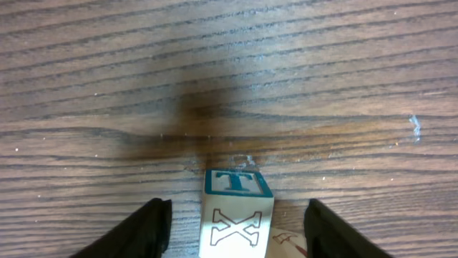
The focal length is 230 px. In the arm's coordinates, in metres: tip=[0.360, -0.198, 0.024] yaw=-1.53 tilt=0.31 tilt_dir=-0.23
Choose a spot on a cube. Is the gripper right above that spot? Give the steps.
Cube: pixel (237, 200)
Going straight down, the gripper lands at: (227, 211)
Error right in the picture: about 0.003 m
Error up in the picture: about 0.008 m
Picture right, in the arm's axes = (cos(yaw), sin(yaw)) = (cos(-1.53), sin(-1.53)) = (0.041, -0.999)
Picture up, in the arm's axes = (-sin(yaw), cos(yaw)) = (0.999, 0.041)
Move = error right * picture right + error up * picture up = 0.003 * (0.041, -0.999) + 0.008 * (0.999, 0.041) = (0.008, -0.003) m
New position = tip + move = (0.360, -0.198) + (0.008, -0.003) = (0.368, -0.201) m
Distance to move = sqrt(0.008^2 + (-0.003)^2) = 0.009 m
Lined up (within 0.02 m)? 0.009 < 0.02, so yes
